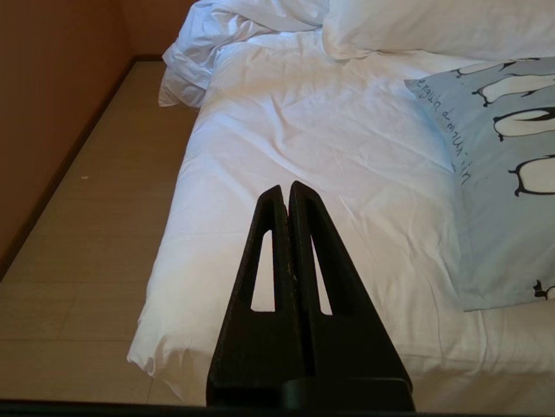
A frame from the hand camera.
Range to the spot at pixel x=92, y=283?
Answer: About 120.4 cm from the camera.
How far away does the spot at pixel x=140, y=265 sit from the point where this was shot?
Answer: About 125.7 cm.
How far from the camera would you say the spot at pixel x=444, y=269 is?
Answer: Depth: 51.9 cm.
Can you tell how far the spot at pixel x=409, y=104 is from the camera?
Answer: Estimated at 85.3 cm.
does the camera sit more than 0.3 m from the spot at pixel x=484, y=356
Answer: Yes.
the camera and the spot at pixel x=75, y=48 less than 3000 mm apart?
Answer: Yes.
